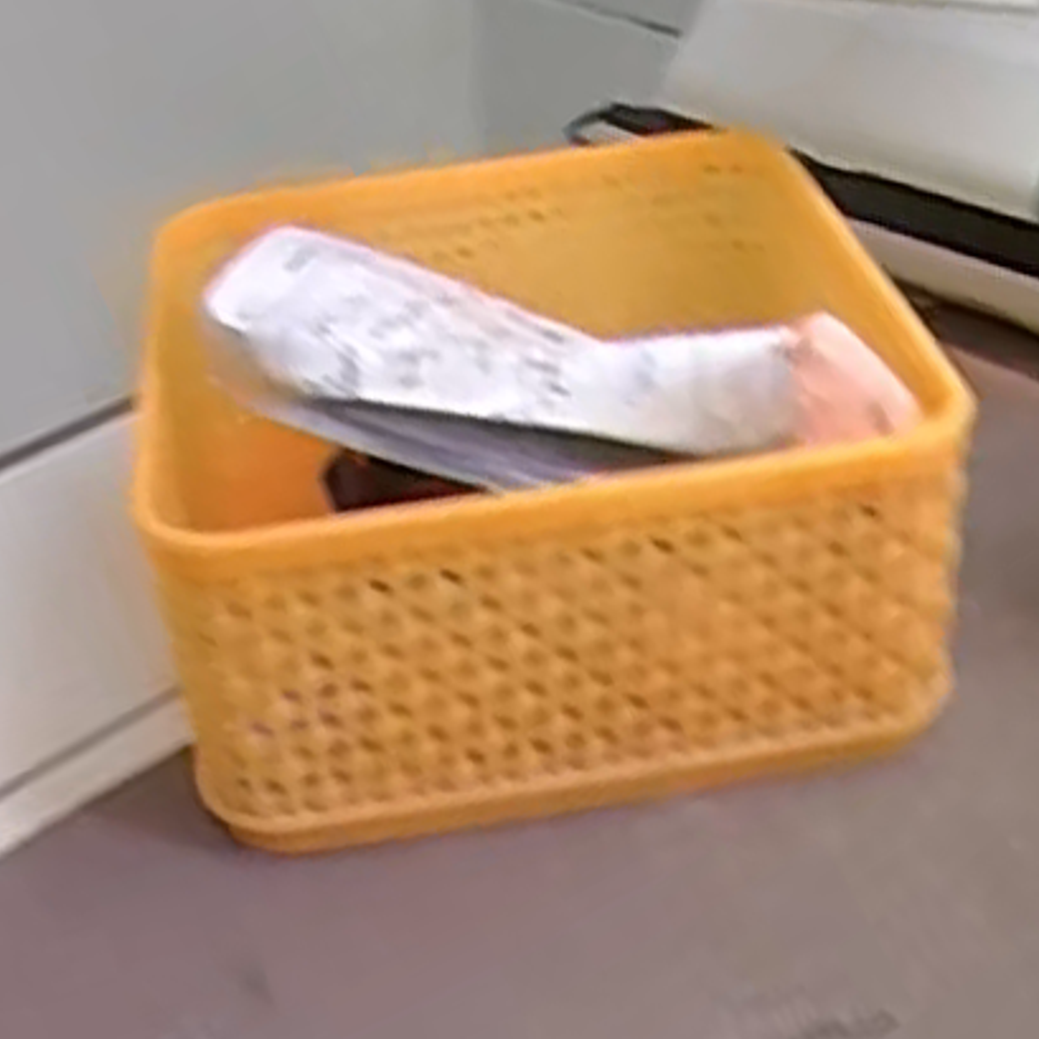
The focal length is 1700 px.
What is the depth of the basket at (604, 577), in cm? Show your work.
Endpoints: (129, 490), (967, 490)
Physical size ≈ 15.7 cm
Size in the image = 967 - 129 = 838 px
Depth = focal length * physical size / size in the image = 1700 * 15.7 / 838 = 31.8 cm
